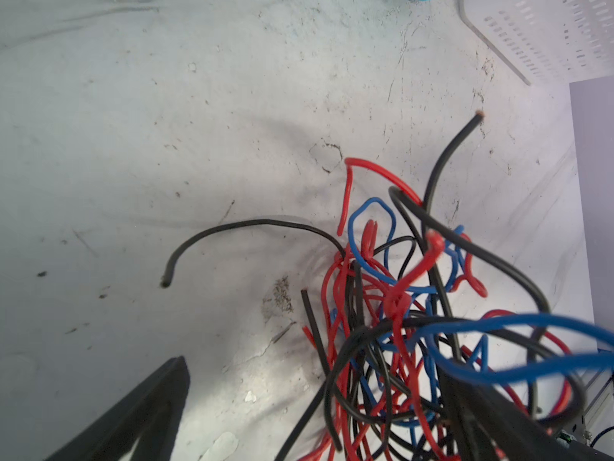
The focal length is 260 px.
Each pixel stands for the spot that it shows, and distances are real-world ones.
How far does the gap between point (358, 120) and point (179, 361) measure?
166 mm

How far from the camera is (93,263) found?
0.344 feet

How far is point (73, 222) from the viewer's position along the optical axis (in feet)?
0.337

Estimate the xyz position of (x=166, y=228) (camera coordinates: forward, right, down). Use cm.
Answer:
(11.8, -6.2, -0.1)

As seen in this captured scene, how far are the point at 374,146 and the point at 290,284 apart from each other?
0.365ft

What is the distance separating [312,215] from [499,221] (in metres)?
0.241

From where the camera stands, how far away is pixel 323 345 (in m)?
0.151

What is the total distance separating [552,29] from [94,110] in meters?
0.379

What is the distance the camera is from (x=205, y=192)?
127 mm

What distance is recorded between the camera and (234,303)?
13.0 cm

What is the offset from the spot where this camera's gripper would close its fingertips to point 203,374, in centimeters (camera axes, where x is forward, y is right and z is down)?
(2.7, -5.0, 1.2)

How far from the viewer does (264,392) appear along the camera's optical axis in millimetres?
135

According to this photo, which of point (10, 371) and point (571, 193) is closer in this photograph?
point (10, 371)

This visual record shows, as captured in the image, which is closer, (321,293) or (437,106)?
(321,293)

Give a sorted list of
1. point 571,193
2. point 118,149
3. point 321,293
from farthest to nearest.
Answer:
point 571,193 → point 321,293 → point 118,149

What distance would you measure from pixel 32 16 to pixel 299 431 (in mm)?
203

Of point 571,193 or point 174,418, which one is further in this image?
point 571,193

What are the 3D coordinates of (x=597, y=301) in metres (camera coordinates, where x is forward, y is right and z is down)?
(0.467, 0.549, 0.125)

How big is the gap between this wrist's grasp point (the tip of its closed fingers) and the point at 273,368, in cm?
5.1

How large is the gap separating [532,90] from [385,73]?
12.52 inches

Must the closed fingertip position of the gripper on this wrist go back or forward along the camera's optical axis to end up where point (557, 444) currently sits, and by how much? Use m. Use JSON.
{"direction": "back", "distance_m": 0.037}

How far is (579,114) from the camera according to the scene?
0.470m

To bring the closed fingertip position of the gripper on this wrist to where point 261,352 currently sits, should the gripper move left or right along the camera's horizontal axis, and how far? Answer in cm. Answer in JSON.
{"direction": "left", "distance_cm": 2.7}

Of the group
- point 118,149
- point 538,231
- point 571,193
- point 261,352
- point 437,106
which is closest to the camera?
point 118,149

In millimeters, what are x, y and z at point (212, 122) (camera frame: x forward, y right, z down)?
(130, -47, -50)

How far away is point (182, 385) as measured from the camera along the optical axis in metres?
0.094

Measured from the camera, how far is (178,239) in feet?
0.393
